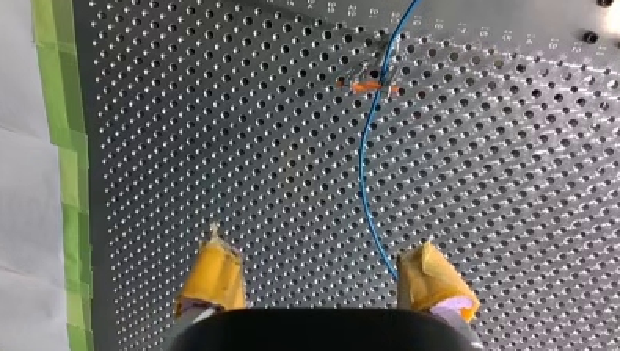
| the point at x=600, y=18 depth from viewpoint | 40.0 cm |
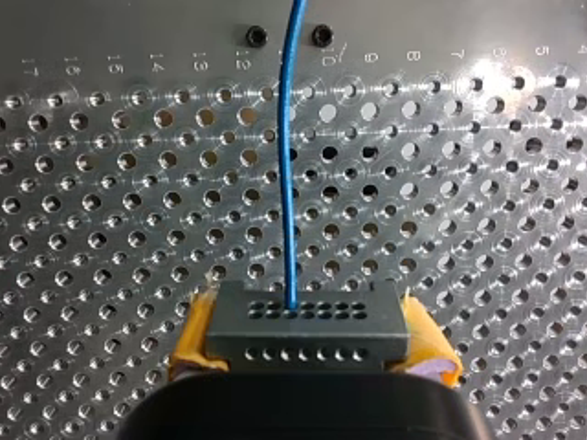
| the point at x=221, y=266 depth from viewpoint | 29.3 cm |
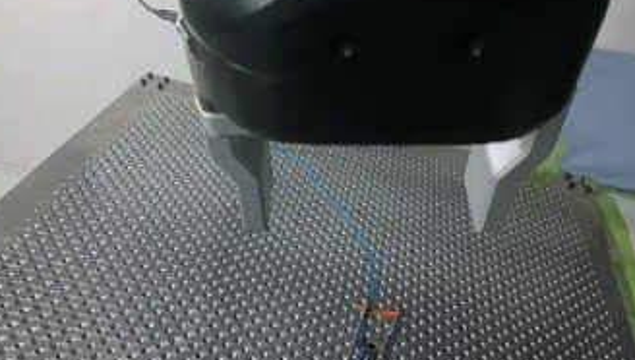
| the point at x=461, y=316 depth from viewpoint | 69.0 cm |
